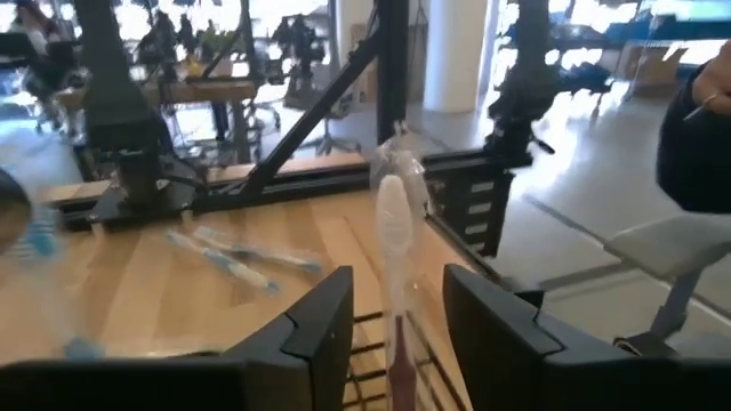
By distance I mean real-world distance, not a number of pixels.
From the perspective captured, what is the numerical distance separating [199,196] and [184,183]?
31 millimetres

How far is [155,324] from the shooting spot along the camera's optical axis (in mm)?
331

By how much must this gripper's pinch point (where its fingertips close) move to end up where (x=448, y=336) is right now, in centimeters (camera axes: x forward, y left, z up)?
(20.8, -5.9, -9.0)

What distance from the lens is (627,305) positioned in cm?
155.4

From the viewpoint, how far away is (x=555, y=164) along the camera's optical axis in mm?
3069

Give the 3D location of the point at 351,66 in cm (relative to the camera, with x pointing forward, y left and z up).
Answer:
(50.9, 2.3, 19.6)

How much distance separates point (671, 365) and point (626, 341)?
26.2 centimetres

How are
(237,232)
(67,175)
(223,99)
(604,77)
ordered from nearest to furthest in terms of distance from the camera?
(237,232)
(223,99)
(67,175)
(604,77)

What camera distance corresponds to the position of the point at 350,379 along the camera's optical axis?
10.98 inches

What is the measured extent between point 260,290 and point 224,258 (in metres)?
0.070

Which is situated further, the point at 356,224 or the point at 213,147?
the point at 213,147

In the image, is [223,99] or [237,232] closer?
[237,232]

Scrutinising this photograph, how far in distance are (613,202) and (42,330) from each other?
2849 millimetres

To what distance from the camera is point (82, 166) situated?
195.6 cm

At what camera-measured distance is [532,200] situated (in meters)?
2.474

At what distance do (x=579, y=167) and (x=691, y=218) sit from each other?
2709 mm

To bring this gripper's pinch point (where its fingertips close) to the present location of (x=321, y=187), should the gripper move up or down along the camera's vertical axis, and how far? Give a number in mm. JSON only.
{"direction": "up", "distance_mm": 52}

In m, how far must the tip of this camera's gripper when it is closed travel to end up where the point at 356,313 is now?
0.249

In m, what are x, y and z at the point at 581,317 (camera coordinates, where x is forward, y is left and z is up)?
(1.492, -0.871, -0.444)

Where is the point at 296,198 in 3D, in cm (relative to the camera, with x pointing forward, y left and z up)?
(55.9, 10.8, 1.6)

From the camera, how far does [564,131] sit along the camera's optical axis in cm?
391.8

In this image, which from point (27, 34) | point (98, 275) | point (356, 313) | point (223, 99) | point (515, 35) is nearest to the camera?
point (356, 313)

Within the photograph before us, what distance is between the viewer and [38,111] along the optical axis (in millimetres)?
3111

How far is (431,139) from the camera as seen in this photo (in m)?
3.423

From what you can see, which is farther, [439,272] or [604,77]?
[604,77]

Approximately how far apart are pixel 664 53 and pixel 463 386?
19.183 feet

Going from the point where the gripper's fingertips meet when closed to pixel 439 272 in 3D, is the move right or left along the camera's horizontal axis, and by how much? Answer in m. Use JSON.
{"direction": "right", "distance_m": 0.067}
